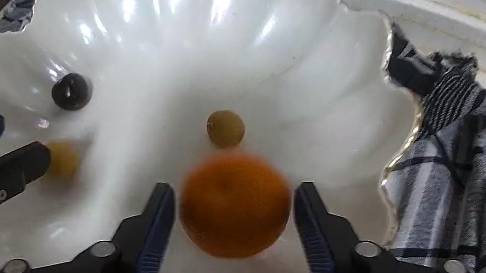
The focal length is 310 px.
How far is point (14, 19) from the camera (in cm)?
28.1
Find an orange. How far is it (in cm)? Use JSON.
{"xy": [236, 201], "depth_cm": 10.3}
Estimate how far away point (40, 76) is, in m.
0.21
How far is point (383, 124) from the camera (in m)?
0.14
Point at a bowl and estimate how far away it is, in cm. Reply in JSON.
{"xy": [185, 33], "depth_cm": 24.6}
